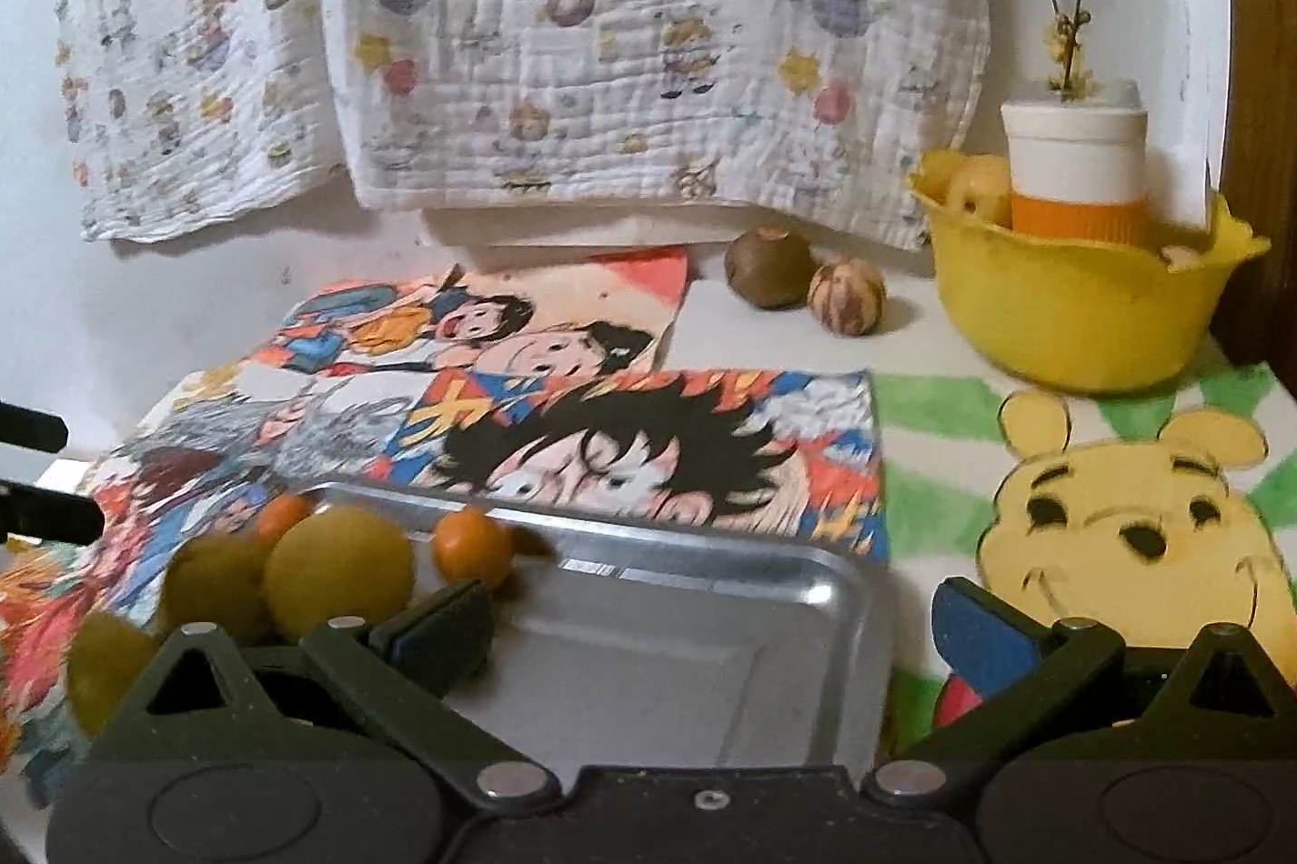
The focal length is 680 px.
right or left: where does the similar small brown fruit near <849, 291> have to go to get to the printed cloth near <601, 316>?
Answer:
Left.
Is the similar small brown fruit near <849, 291> less broad than 110 millimetres? Return a boolean.
Answer:
True
Horizontal direction for moving the similar small brown fruit near <849, 291> to the yellow bowl near <1076, 316>? (left/right)
Answer:
Right.
